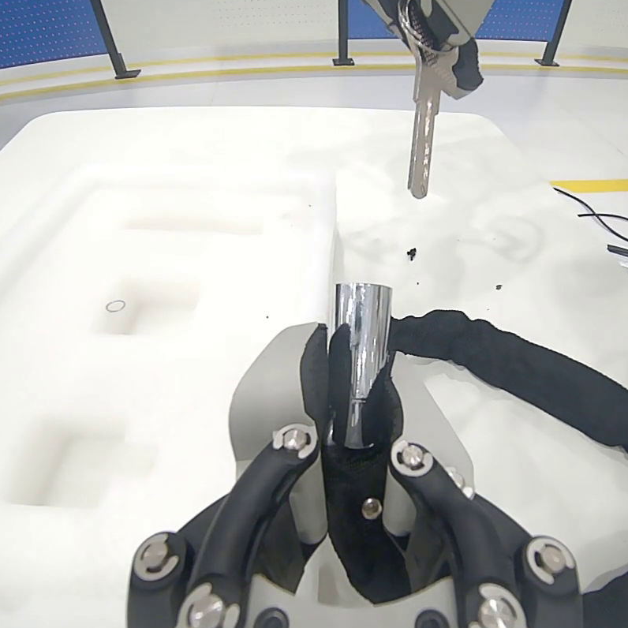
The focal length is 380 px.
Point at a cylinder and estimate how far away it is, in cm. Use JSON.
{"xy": [361, 319], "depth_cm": 11.7}
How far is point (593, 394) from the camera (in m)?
0.21
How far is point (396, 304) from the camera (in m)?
0.27
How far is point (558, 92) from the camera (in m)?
2.40
